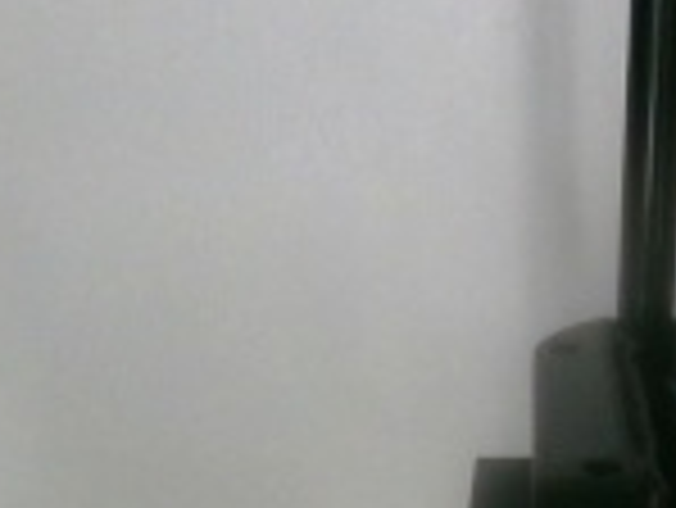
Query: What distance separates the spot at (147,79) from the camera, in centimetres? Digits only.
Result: 12.9
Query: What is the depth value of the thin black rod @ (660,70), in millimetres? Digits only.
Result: 93
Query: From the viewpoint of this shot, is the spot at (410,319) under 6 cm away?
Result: Nope.
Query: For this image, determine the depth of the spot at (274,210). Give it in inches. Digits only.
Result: 5.0
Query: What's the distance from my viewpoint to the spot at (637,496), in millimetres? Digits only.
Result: 71
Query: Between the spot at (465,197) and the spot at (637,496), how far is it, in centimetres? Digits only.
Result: 5.7
